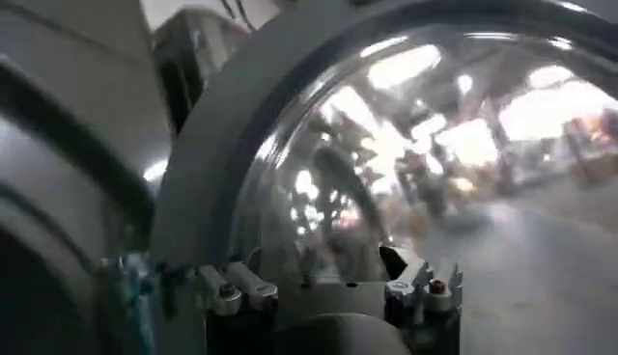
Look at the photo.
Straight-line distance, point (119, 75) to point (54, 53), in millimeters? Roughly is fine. 57 millimetres
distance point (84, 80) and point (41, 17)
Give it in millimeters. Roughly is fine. 69 millimetres
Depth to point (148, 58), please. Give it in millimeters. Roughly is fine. 390 millimetres
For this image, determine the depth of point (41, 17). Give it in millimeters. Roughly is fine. 302 millimetres
